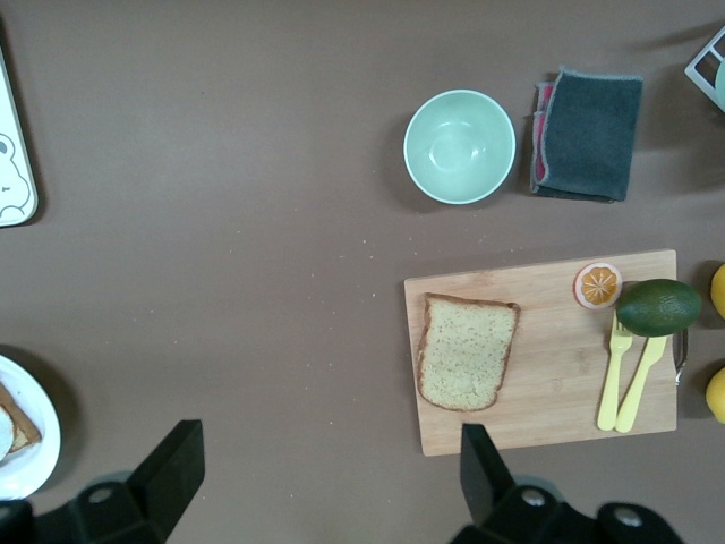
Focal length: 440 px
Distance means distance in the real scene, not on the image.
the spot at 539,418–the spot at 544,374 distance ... 0.061 m.
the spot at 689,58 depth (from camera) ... 0.499 m.
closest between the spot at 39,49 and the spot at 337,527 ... The spot at 39,49.
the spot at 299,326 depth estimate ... 0.568 m.
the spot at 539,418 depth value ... 0.567 m.
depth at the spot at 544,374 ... 0.556 m.
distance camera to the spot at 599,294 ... 0.531 m.
